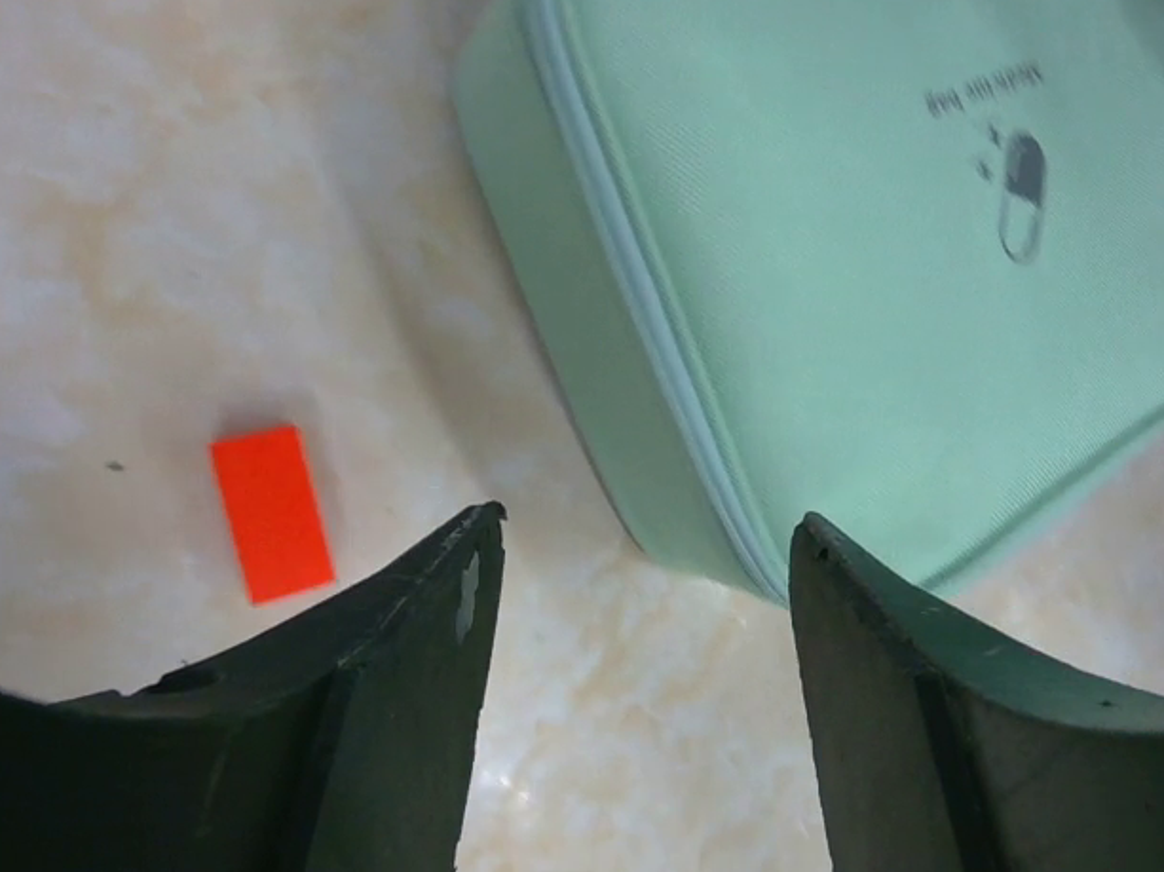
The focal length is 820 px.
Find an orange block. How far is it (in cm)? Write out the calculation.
Pixel: (259, 460)
Edge pixels: (252, 435), (293, 592)
Apparent size = sqrt((293 - 252)**2 + (592 - 435)**2) = 162 px
Physical size ~ 4.8 cm
Distance = focal length * physical size / apparent size = 820 * 4.8 / 162 = 24.3 cm
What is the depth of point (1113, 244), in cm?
27.8
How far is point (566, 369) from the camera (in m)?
0.289
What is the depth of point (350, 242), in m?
0.275
